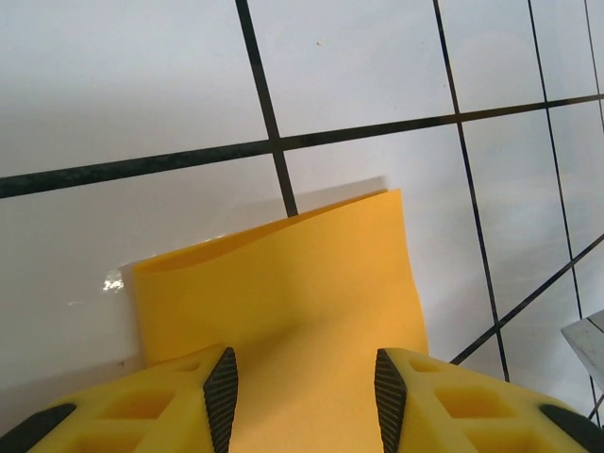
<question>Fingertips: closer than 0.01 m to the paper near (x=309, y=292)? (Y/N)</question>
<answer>N.</answer>
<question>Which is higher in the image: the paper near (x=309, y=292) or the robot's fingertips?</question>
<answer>The paper near (x=309, y=292).</answer>
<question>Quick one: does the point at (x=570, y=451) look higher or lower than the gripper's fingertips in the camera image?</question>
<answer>Lower.</answer>
